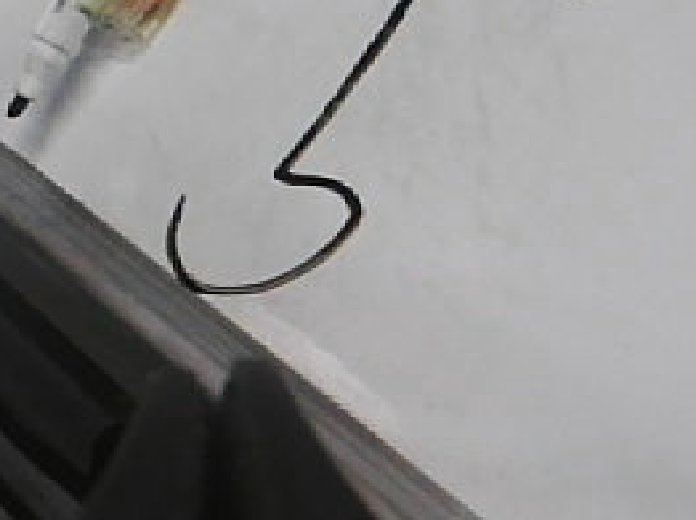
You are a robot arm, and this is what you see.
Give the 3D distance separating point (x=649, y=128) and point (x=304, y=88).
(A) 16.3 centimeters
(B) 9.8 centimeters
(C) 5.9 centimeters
(B)
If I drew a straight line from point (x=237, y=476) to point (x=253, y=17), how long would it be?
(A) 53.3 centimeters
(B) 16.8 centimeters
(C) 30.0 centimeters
(C)
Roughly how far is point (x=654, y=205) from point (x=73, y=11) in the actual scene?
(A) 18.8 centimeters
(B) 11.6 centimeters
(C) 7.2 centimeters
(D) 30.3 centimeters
(A)
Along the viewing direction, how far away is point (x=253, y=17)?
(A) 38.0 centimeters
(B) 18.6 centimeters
(A)
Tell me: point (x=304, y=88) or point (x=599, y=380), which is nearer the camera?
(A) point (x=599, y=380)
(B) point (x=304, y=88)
(A)
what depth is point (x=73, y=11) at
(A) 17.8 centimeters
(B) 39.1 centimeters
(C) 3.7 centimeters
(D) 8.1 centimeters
(B)
